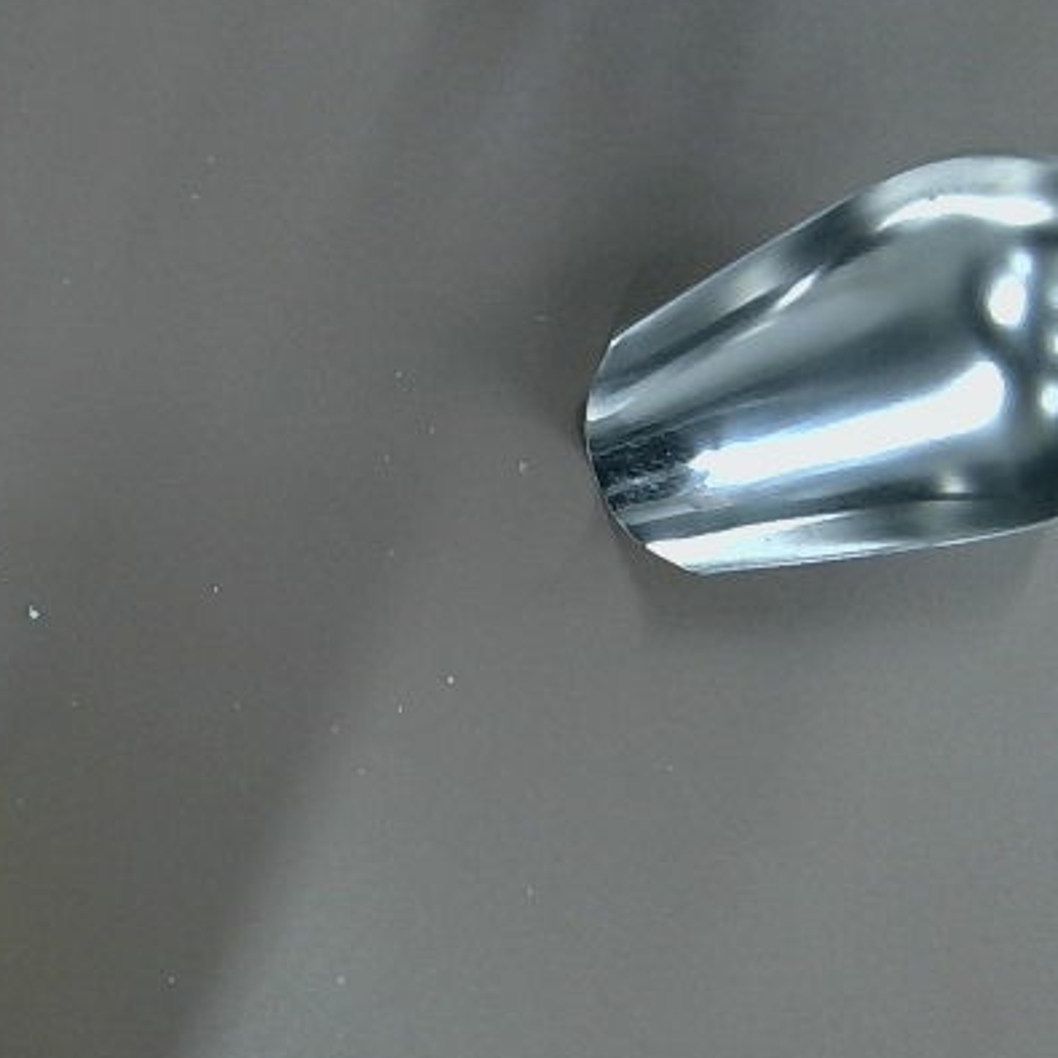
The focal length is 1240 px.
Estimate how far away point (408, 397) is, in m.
0.35
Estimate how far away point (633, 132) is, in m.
0.36
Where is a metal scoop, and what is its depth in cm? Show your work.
Pixel: (938, 365)
Edge pixels: (892, 177), (953, 542)
Span in pixels = sqrt((953 - 892)^2 + (542 - 177)^2) = 370 px
Physical span: about 9.7 cm
Distance = focal length * physical span / span in pixels = 1240 * 9.7 / 370 = 32.5 cm
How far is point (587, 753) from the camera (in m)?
0.34
